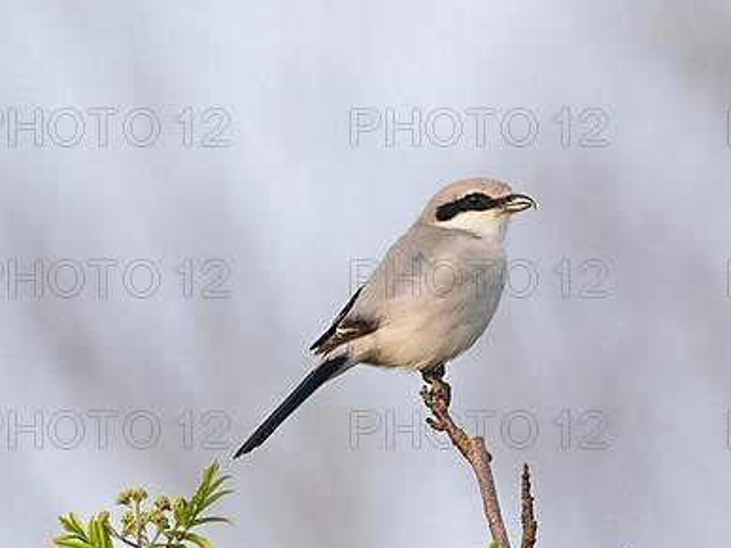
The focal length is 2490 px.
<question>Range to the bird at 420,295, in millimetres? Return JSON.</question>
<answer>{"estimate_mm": 1426}</answer>
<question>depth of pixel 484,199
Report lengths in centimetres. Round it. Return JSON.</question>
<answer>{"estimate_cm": 153}</answer>
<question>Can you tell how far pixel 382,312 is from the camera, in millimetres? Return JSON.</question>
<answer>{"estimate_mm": 1428}</answer>
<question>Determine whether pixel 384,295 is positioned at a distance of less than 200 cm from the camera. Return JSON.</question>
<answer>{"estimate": true}</answer>
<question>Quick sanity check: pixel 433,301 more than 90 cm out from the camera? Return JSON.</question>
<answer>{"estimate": true}</answer>
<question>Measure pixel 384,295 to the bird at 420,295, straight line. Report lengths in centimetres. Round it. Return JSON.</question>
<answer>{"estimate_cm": 2}</answer>
